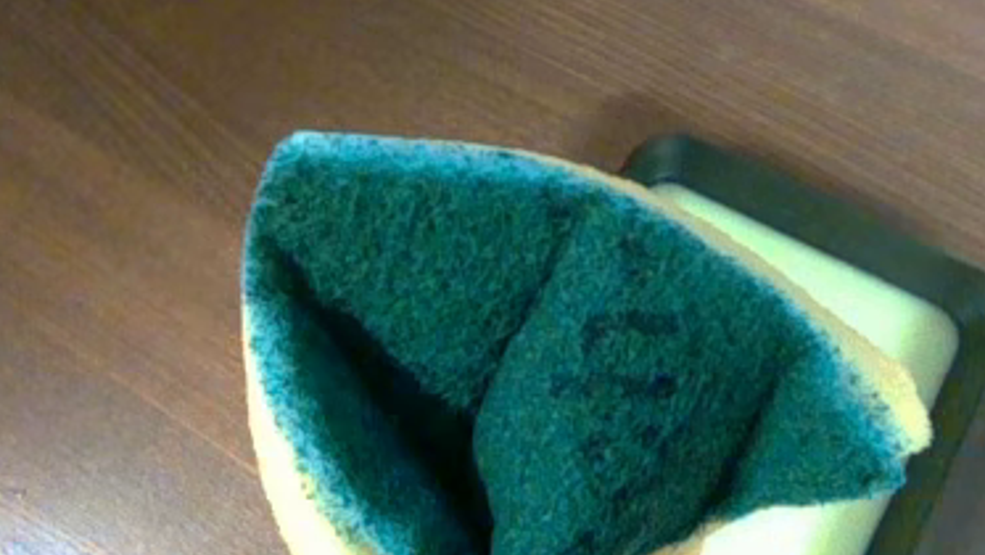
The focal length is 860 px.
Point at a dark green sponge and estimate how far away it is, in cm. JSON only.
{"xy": [553, 389], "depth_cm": 8.5}
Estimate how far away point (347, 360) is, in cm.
8.8
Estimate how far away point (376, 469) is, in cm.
8.6
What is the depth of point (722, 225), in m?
0.438
